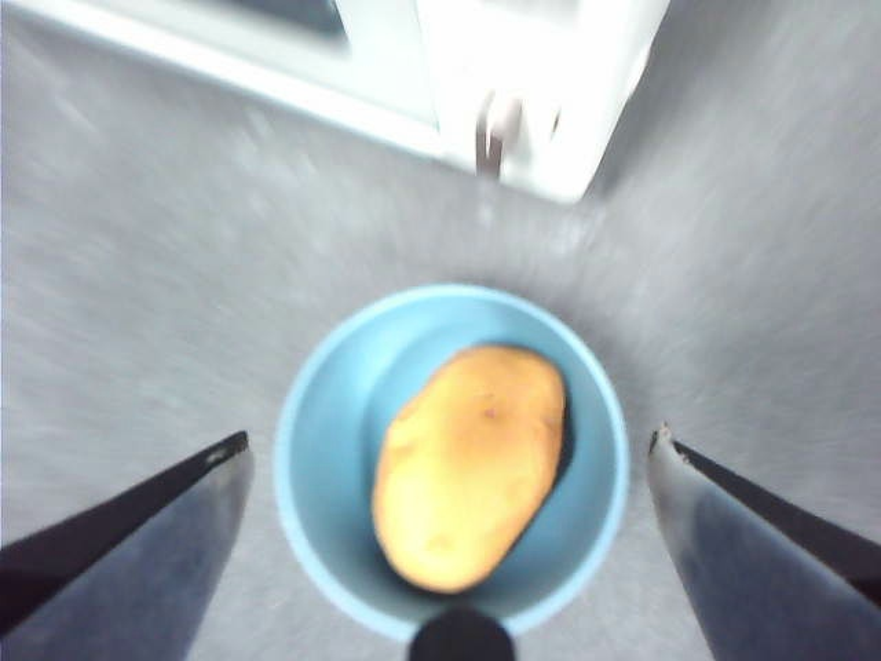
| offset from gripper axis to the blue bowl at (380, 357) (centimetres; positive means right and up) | [-2.9, -3.0] |
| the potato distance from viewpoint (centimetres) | 21.6 |
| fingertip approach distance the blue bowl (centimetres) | 11.7 |
